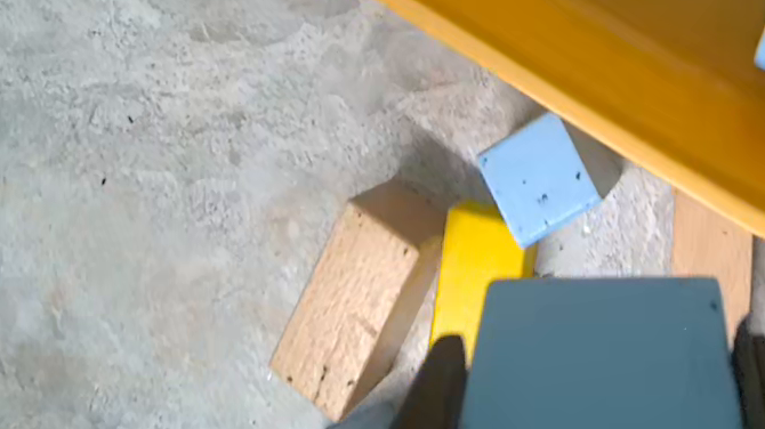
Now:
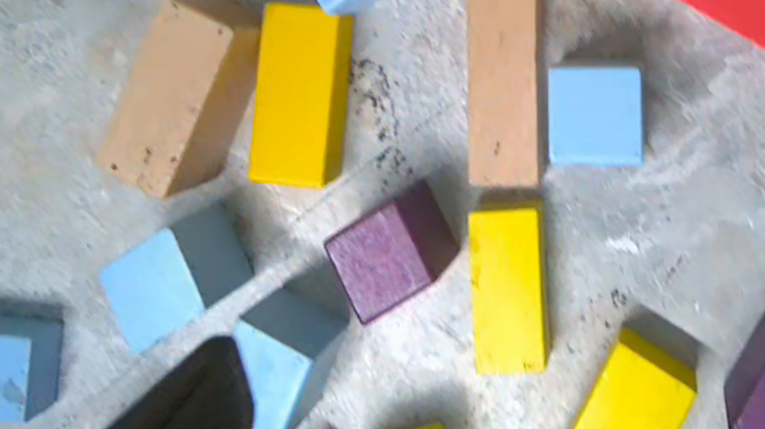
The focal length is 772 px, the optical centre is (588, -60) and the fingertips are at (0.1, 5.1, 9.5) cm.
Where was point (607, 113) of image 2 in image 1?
out of view
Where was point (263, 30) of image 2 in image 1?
[445, 244]
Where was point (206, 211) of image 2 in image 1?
[375, 413]
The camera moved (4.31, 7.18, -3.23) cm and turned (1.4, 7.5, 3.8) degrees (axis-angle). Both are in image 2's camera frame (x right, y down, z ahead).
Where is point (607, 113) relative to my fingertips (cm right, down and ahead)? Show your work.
Same point in image 1: out of view, so can't triangulate
Estimated depth ~ 24.5 cm
Right of the camera ~ 0.6 cm
Down from the camera ~ 5.1 cm
From the fingertips = (right, down, depth) - fingertips = (0.6, 5.1, 24.5) - (0.1, 5.1, 9.5) = (0.5, 0.0, 15.0) cm
Between the fingers? no
